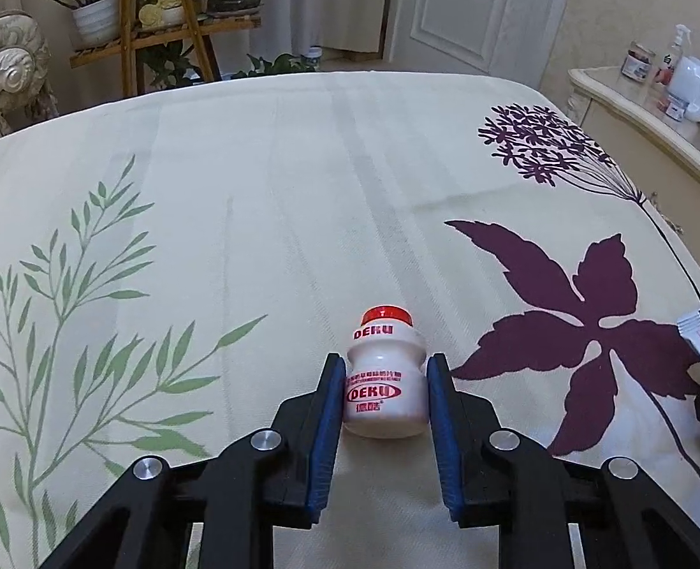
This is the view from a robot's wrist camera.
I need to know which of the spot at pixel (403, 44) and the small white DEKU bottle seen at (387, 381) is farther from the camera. the spot at pixel (403, 44)
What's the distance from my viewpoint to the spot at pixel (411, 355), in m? 0.113 m
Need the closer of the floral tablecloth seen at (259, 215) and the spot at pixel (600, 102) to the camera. the floral tablecloth seen at (259, 215)
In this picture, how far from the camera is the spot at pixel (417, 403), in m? 0.103 m
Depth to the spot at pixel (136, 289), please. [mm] 154 mm
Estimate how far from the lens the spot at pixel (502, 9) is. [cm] 123.6 cm
